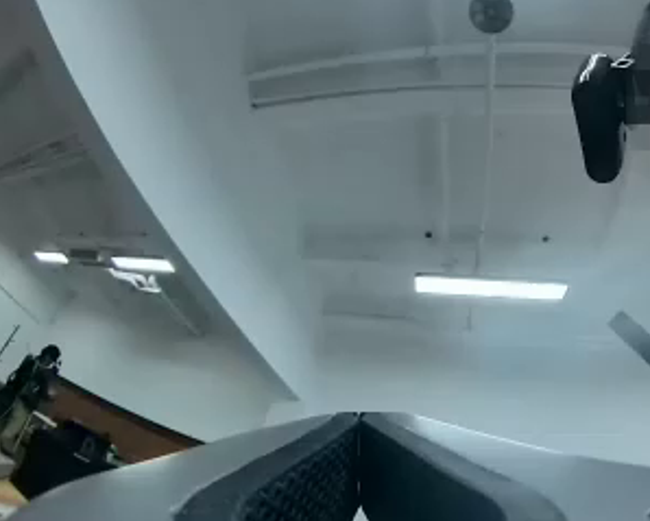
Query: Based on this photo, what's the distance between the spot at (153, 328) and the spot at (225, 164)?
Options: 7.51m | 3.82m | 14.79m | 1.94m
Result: 3.82m
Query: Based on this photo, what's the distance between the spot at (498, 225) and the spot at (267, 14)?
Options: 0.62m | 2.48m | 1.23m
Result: 2.48m
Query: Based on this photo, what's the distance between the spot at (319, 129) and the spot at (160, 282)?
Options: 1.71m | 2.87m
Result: 2.87m
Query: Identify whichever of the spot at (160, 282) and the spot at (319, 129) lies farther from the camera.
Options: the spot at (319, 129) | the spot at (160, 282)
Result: the spot at (160, 282)
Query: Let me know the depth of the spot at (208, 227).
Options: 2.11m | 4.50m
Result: 2.11m
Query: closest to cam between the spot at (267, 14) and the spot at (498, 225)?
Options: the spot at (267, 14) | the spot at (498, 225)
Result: the spot at (267, 14)
